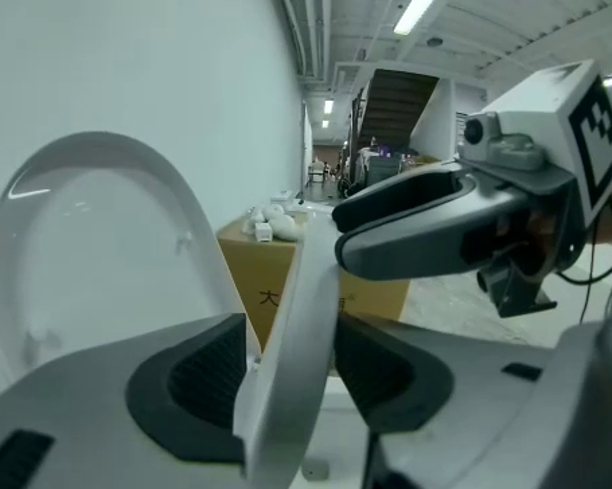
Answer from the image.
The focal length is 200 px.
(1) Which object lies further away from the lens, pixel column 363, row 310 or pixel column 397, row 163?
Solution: pixel column 397, row 163
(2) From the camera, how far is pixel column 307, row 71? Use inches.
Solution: 105.5
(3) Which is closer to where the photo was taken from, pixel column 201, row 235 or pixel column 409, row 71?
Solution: pixel column 201, row 235
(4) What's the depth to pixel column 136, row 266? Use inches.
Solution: 8.9
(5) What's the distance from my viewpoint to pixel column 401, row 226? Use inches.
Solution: 3.8
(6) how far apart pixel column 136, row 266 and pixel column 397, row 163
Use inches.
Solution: 143.4
